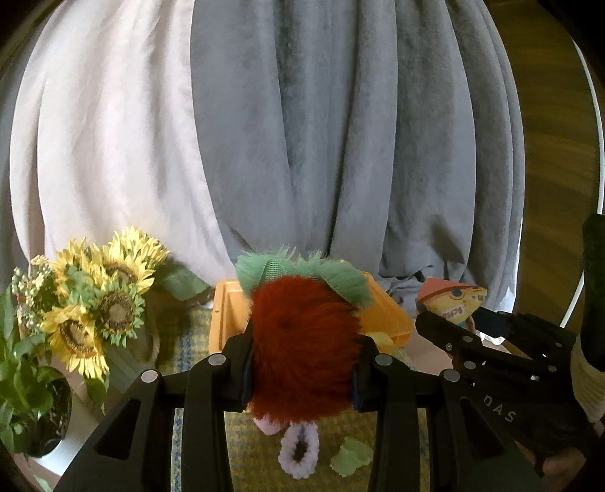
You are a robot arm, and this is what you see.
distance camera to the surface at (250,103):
28.0 centimetres
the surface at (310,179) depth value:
36.5 centimetres
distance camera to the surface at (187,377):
7.0 centimetres
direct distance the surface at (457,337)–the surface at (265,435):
29.8 centimetres
